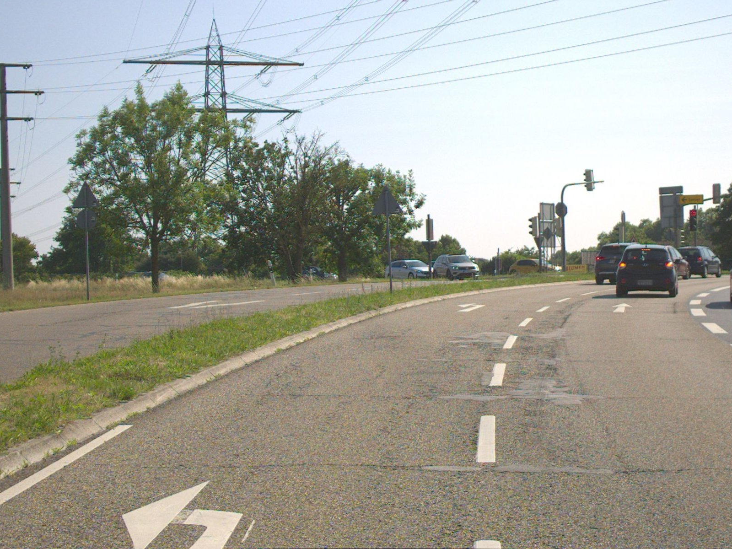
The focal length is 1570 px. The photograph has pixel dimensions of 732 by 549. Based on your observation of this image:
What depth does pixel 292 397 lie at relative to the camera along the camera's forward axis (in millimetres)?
15589

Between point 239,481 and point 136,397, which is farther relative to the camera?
point 136,397

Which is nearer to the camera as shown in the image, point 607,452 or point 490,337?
point 607,452

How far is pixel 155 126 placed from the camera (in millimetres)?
51732

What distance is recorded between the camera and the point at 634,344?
23.6 m

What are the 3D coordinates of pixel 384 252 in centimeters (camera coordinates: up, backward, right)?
(99, -7149, 83)

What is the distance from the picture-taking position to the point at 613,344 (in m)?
23.6

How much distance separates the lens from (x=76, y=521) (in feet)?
28.6

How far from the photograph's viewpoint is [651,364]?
19.8 meters

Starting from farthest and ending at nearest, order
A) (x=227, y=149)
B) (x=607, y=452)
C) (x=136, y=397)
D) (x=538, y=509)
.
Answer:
(x=227, y=149), (x=136, y=397), (x=607, y=452), (x=538, y=509)

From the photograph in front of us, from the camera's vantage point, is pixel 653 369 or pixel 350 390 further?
pixel 653 369

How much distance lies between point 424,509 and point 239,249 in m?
59.2

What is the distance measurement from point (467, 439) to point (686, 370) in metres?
7.27

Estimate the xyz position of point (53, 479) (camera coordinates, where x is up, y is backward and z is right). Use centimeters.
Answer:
(-133, -1030, -205)

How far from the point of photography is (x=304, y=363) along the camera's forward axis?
65.1ft

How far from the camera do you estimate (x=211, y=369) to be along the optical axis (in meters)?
17.5

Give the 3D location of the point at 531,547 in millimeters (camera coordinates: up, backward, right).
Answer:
(-1382, -7986, 845)

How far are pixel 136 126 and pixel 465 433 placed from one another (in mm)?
41358

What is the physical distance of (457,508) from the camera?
918cm

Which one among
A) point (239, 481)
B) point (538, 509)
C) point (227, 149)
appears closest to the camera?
point (538, 509)

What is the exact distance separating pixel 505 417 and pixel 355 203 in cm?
5920

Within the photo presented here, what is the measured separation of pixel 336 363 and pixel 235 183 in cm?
3509

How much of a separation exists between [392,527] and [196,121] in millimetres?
45117
